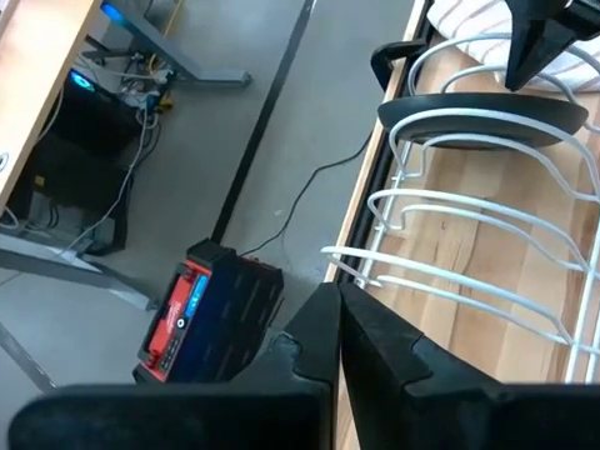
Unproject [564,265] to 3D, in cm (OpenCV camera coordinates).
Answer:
(26.9, 4.1, 40.7)

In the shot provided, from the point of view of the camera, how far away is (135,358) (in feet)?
6.146

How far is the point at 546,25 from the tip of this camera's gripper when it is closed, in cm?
27.9

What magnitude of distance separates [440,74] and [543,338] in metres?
0.356

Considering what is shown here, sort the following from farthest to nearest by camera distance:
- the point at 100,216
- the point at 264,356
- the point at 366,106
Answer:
1. the point at 100,216
2. the point at 366,106
3. the point at 264,356

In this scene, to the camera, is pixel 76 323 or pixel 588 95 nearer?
pixel 588 95

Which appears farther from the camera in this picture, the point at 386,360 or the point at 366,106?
the point at 366,106

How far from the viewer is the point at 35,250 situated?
82.07 inches

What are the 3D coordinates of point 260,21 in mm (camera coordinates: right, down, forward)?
(-211, -1086, 2169)

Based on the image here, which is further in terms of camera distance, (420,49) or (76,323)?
(76,323)

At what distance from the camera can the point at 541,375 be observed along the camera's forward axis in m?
0.391

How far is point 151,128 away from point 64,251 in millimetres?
833

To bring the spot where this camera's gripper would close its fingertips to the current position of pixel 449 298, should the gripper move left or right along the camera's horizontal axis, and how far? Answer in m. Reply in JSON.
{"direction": "right", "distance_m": 0.143}

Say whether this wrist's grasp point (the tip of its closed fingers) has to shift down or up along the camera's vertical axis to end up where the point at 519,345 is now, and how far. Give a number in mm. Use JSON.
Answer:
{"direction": "down", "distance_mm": 103}

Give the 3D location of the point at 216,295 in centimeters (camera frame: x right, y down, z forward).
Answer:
(-26.5, 22.5, 129.2)

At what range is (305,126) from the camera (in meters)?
1.779

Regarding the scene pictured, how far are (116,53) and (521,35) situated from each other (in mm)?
2935

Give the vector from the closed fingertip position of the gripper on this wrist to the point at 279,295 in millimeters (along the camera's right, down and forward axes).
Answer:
(-88, 245, 1408)

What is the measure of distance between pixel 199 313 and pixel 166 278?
751 millimetres

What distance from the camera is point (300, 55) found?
193.7 cm

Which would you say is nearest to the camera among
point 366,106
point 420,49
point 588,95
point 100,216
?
point 588,95

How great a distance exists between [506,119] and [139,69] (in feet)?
8.814

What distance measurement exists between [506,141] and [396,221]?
0.197m

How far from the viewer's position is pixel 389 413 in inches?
2.54

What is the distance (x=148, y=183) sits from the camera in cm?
223.0

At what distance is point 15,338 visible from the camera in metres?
2.448

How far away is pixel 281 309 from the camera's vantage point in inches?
61.39
